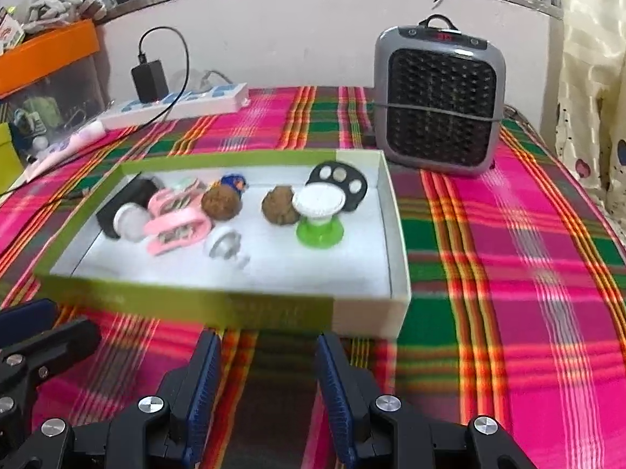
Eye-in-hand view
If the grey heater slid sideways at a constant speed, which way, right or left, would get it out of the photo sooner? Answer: right
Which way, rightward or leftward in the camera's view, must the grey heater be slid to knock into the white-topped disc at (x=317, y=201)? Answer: leftward
